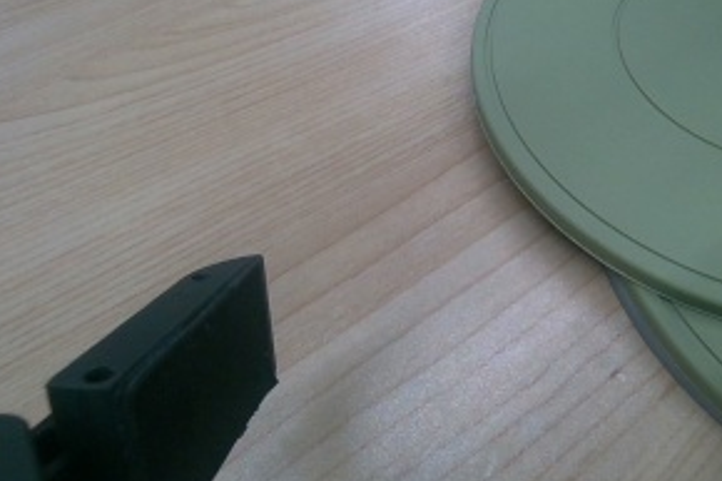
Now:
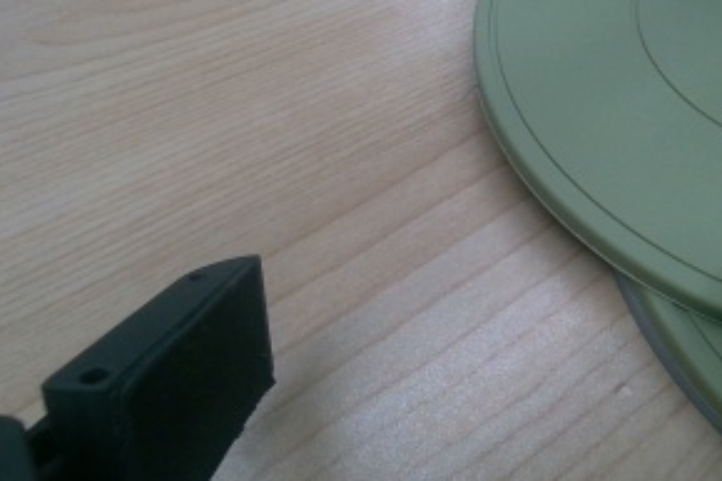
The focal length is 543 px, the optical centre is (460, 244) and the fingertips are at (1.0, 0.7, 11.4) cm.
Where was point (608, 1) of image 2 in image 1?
[594, 27]
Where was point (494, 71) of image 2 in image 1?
[491, 93]
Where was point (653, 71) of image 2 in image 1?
[636, 89]
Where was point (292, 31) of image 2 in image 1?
[305, 61]
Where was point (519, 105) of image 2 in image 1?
[516, 124]
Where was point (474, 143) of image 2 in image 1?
[476, 159]
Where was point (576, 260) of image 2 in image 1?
[572, 262]
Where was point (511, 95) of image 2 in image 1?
[508, 115]
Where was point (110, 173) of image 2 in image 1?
[144, 196]
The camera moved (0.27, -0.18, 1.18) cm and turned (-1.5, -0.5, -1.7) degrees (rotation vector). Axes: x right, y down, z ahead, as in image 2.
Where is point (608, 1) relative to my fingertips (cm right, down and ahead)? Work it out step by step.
Same point in image 1: (594, 27)
Lens distortion: small
Without the rotation = (594, 27) rotated by (1.5, 0.5, 1.7) degrees = (607, 14)
Disparity in y = 14 - 1 = 13 px
Pixels from centre = 14 - 244 = -230 px
Depth = (focal length * move down - pixels from centre * move ahead) / disparity = (543 * (-0.18) - (-230) * 1.18) / 13 = (-97.74 - (-271.4)) / 13 = 173.66 / 13 = 13.4 cm
Right of the camera = (x - centre x) * depth / focal length = (608 - 460) * 13.4 / 543 = 3.7 cm
Down from the camera = (y - centre y) * depth / focal length = (1 - 244) * 13.4 / 543 = -6.0 cm
Offset = (right, down, depth) - fingertips = (3.7, -6.0, 13.4) - (1.0, 0.7, 11.4) = (2.7, -6.7, 2.0) cm
Between the fingers? no
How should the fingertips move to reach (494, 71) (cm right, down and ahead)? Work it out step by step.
Same point in image 1: (491, 93)
Lens distortion: small
Without the rotation = (491, 93) rotated by (1.5, 0.5, 1.7) degrees = (501, 79)
Disparity in y = 79 - 71 = 8 px, too small to triangulate
Depth by eye ~ 11.4 cm
Right of the camera = (x - centre x) * depth / focal length = (494 - 460) * 11.4 / 543 = 0.7 cm
Down from the camera = (y - centre y) * depth / focal length = (71 - 244) * 11.4 / 543 = -3.6 cm
Offset = (right, down, depth) - fingertips = (0.7, -3.6, 11.4) - (1.0, 0.7, 11.4) = (-0.3, -4.3, 0.0) cm
Between the fingers? no
